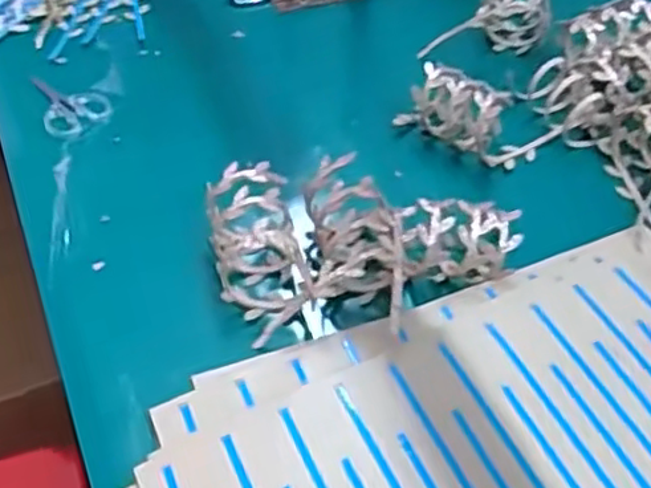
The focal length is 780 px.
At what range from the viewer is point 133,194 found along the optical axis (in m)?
0.761

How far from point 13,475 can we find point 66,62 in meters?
0.464

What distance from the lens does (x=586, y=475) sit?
554 millimetres

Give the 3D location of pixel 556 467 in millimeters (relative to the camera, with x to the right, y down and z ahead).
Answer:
(166, 161, 558)

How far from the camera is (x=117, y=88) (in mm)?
869

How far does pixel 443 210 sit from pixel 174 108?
13.50 inches

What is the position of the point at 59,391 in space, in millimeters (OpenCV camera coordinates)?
(-369, 205, 1096)

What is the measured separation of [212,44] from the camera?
36.45 inches

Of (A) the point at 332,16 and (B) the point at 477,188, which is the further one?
(A) the point at 332,16

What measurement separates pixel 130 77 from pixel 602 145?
52.2cm

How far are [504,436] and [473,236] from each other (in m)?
0.175

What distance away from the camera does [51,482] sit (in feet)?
2.850

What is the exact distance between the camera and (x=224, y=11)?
0.968m

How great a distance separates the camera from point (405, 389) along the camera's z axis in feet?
1.957

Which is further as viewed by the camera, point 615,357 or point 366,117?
point 366,117

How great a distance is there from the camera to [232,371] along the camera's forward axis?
62.7 centimetres

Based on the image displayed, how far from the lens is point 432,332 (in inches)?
24.88

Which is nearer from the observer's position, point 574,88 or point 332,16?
point 574,88

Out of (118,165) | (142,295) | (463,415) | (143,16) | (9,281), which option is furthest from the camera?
(9,281)

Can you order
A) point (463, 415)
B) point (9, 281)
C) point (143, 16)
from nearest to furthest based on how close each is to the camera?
point (463, 415) → point (143, 16) → point (9, 281)

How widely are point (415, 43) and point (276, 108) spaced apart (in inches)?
7.82

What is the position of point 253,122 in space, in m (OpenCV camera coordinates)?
(-0.077, -0.130, 0.842)

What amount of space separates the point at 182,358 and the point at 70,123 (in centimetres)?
31.6
